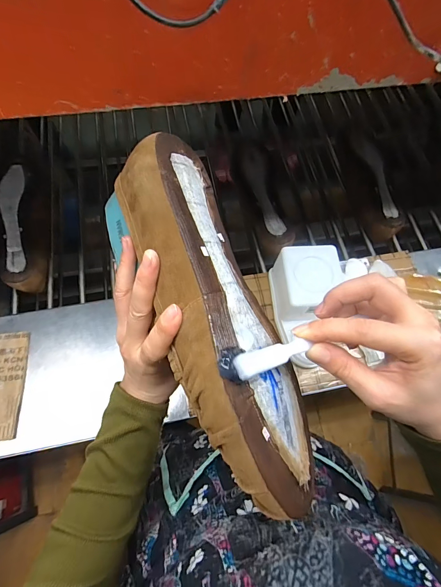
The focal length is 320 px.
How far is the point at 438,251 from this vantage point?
2.298 ft

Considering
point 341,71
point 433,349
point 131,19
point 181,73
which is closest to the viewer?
point 433,349

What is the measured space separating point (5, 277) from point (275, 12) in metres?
0.61

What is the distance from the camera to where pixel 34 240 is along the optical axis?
0.65 metres

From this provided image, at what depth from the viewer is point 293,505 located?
204mm

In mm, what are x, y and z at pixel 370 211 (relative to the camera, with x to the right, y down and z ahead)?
(337, -186, 717)

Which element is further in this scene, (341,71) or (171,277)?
(341,71)

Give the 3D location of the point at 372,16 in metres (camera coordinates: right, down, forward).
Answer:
(0.121, -0.220, 0.253)

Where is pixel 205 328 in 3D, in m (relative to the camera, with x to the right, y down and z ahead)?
(-0.009, 0.021, 0.194)

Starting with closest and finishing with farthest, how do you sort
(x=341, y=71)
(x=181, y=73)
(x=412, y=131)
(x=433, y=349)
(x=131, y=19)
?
(x=433, y=349), (x=131, y=19), (x=181, y=73), (x=341, y=71), (x=412, y=131)

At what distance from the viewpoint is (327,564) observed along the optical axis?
0.19 metres

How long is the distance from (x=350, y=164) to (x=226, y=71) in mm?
583

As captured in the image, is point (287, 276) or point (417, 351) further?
point (287, 276)

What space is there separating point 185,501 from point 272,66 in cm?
43.1

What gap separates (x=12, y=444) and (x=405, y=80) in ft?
2.34

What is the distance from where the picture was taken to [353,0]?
239 millimetres

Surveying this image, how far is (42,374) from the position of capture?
54.8 centimetres

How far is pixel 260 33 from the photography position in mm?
250

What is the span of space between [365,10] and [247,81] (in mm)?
100

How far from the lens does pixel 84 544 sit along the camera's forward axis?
0.923 ft

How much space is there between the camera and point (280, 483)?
19.9cm

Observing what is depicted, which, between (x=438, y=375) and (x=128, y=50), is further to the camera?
(x=128, y=50)

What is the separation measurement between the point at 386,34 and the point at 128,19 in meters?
0.21
